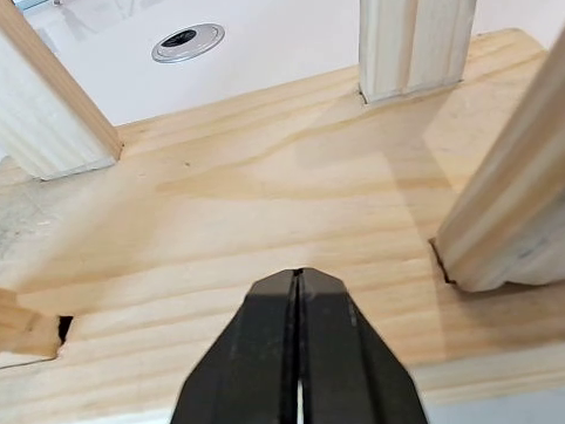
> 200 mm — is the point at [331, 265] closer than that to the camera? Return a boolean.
True
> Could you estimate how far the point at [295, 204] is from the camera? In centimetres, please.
12.8 cm
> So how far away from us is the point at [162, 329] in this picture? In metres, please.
0.105 m
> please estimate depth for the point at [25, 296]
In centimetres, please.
12.5 cm
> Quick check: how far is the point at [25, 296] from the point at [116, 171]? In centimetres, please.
6.5 cm
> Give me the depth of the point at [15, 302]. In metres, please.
0.106 m
